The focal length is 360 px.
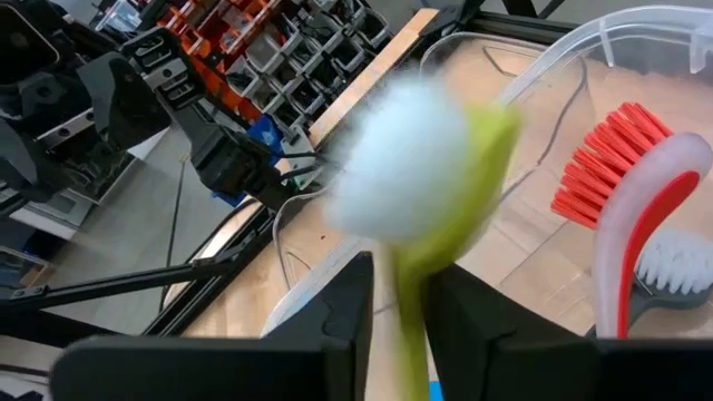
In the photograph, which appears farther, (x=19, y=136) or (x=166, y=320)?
(x=166, y=320)

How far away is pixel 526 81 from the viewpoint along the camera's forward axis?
17.6 centimetres

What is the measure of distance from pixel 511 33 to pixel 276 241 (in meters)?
0.417

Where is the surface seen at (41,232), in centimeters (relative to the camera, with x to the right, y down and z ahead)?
(-399.5, 37.2, 449.7)

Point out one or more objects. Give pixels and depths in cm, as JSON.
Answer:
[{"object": "red brush", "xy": [624, 223], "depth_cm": 16.9}]

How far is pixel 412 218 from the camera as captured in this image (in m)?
0.081

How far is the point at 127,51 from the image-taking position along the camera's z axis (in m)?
0.257

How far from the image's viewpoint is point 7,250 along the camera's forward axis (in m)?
4.031

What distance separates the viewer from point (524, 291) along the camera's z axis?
271mm

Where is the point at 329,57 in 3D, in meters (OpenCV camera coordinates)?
(-0.162, -0.814, 2.012)

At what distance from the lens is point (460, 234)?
83 millimetres

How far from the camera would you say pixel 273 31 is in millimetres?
1941

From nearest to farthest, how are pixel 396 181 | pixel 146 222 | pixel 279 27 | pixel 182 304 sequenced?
pixel 396 181, pixel 182 304, pixel 279 27, pixel 146 222

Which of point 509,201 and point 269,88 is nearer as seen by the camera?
point 509,201

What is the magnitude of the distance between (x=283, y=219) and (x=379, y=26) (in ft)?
5.875

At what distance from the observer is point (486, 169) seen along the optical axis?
82mm

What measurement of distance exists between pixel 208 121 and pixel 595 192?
466 millimetres

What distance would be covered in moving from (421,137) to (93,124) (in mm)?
270
